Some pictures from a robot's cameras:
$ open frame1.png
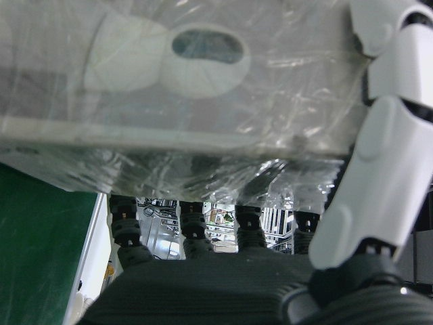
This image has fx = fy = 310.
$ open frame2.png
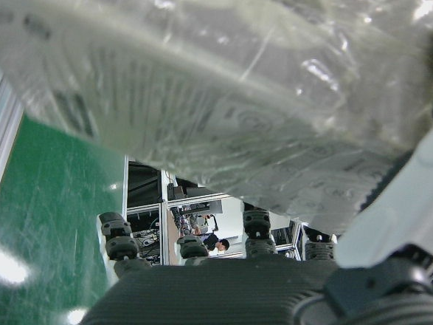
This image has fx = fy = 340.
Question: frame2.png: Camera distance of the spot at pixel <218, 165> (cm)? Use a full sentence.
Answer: The range from the camera to the spot at pixel <218, 165> is 18.4 centimeters.

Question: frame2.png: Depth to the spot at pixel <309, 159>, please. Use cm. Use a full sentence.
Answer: The scene depth at the spot at pixel <309, 159> is 15.8 centimeters.

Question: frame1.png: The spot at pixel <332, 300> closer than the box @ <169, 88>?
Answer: yep

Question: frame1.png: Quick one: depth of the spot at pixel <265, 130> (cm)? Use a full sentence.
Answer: The spot at pixel <265, 130> is at a depth of 9.6 centimeters.

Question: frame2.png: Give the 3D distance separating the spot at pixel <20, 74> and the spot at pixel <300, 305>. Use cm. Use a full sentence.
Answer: The straight-line distance between the spot at pixel <20, 74> and the spot at pixel <300, 305> is 15.9 centimeters.

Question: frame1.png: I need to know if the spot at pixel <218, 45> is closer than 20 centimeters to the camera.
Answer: yep

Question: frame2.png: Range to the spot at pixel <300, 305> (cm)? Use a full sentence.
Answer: Judging by eye, the spot at pixel <300, 305> is 8.6 centimeters from the camera.

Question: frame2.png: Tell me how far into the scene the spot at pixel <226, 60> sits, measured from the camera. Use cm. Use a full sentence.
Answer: The z-distance from the camera to the spot at pixel <226, 60> is 13.4 centimeters.

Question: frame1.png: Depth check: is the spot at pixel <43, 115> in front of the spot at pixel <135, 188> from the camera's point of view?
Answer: yep

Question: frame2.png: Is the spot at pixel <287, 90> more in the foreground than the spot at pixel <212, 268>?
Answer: nope

